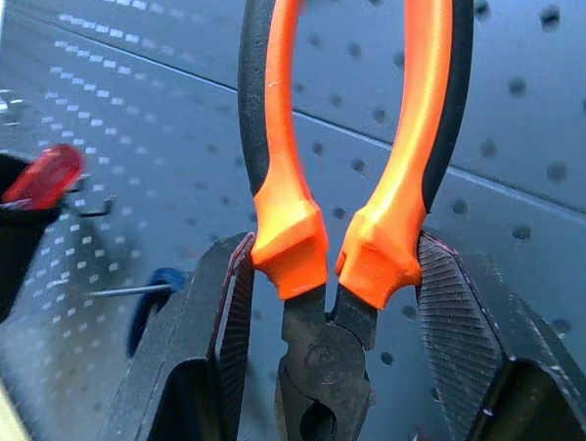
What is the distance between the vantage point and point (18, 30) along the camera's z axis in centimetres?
42.0

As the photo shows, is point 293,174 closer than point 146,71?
Yes

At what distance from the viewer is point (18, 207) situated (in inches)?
9.93

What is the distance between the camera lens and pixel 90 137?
32.9cm

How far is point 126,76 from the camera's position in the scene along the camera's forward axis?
0.969ft

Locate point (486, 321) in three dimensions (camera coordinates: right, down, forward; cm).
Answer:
(3.3, 1.7, 6.6)

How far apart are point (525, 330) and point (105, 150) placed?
0.324 m

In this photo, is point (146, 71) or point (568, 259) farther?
point (146, 71)

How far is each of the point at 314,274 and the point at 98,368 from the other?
31.0cm

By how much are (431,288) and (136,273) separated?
249 millimetres

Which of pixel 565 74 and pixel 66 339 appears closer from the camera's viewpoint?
pixel 565 74

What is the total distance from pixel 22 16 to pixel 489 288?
530 mm

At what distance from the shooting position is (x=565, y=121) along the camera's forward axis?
13.8 cm

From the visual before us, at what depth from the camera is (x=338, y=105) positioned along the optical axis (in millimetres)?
186

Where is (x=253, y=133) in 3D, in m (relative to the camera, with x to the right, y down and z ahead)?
(-0.009, -0.020, 0.087)

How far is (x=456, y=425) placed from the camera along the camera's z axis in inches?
2.87

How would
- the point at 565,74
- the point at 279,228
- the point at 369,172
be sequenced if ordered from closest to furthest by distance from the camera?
the point at 279,228
the point at 565,74
the point at 369,172

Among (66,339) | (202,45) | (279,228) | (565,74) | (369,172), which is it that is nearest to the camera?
(279,228)

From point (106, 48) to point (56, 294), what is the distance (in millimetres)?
228

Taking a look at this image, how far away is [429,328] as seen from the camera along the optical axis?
87mm

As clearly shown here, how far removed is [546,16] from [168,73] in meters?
0.220

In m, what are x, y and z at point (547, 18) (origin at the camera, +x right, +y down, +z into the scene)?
(0.093, -0.074, 0.138)

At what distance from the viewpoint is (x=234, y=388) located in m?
0.074
